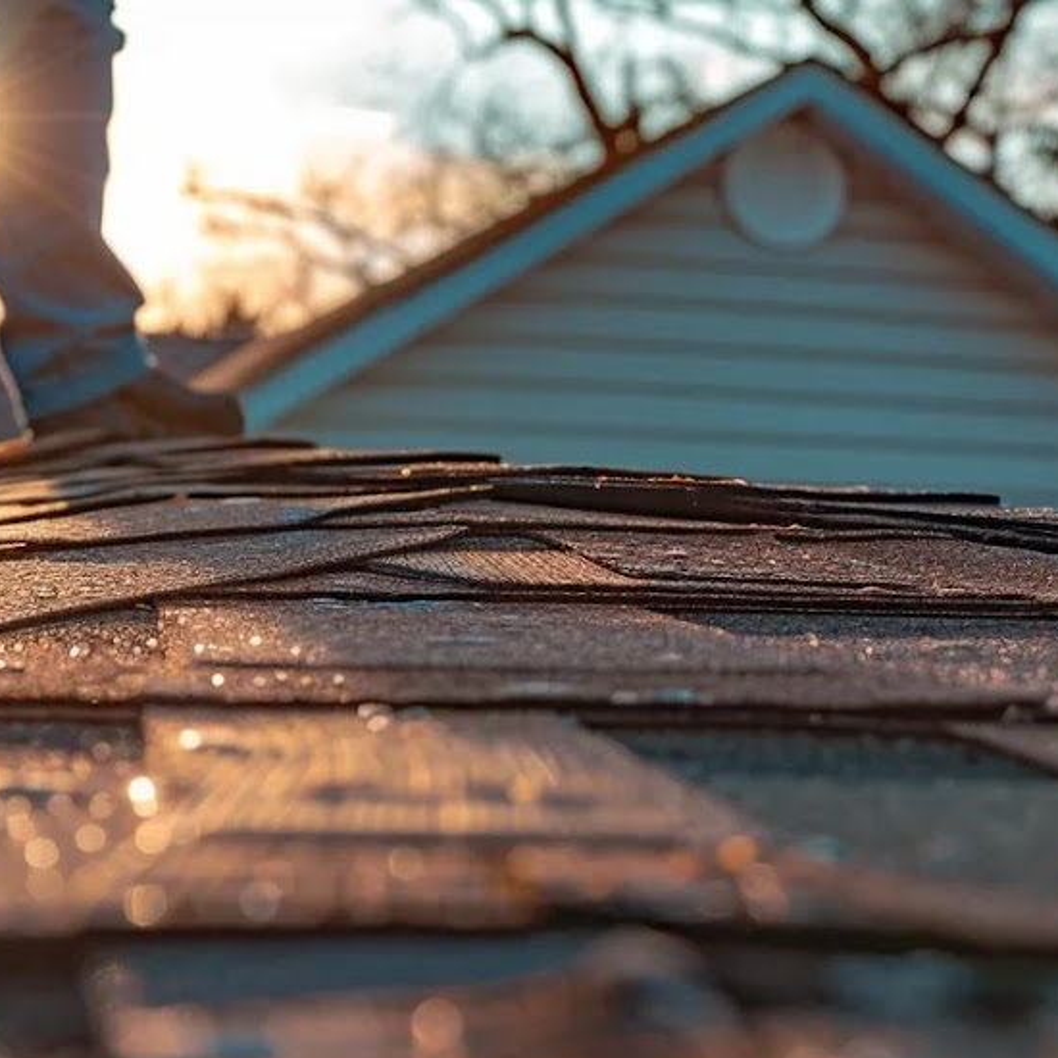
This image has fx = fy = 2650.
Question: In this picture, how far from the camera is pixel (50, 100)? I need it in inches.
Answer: 134.9 in

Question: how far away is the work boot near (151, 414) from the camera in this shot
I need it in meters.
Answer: 3.523 m

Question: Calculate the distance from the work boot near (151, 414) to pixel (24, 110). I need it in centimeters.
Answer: 42.7 cm

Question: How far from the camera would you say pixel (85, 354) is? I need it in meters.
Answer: 3.527 m

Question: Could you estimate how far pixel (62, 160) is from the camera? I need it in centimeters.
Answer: 345.7 cm

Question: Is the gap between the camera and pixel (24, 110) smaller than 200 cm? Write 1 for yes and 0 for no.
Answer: 0

